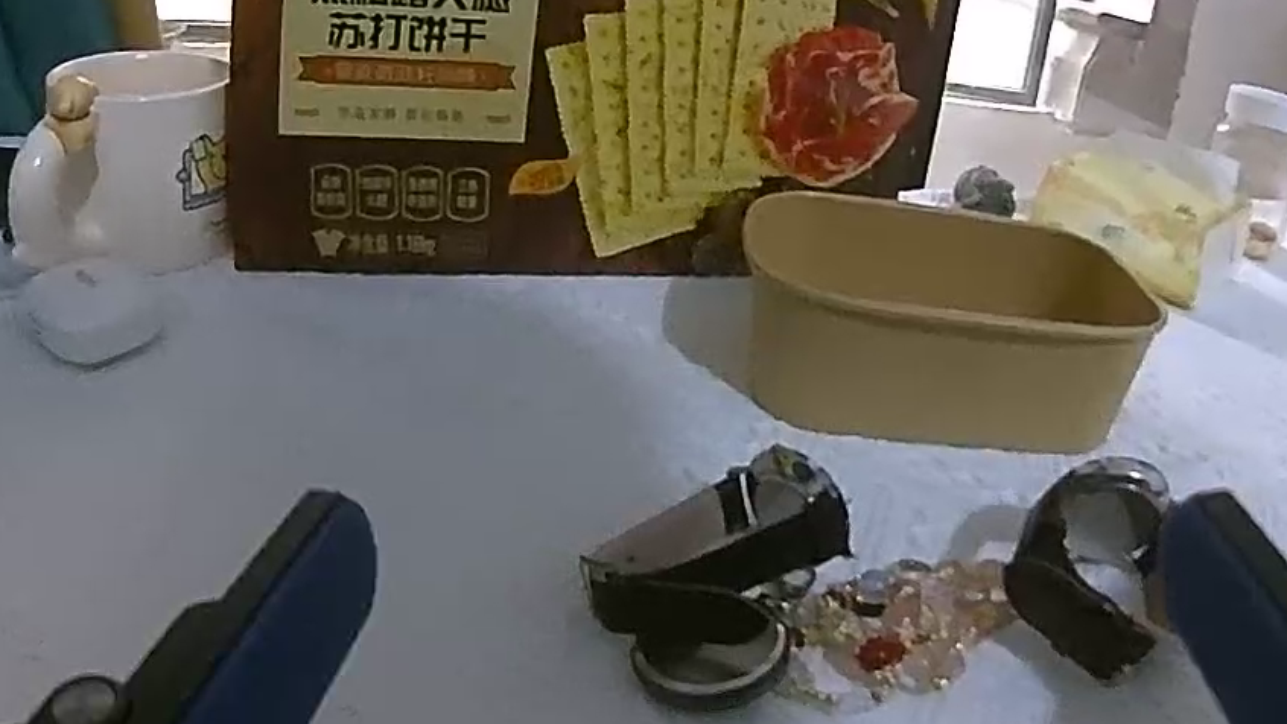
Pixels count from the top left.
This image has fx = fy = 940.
### To pick up the empty tan paper tub located at (942, 317), how wide is it across?
0.146 metres, roughly.

### From this vantage point, how far off is the white mug located at (127, 157)?
0.324 metres from the camera.

### Which is the closer of the two, the empty tan paper tub located at (942, 317) or the cracker box located at (592, 41)?
The empty tan paper tub.

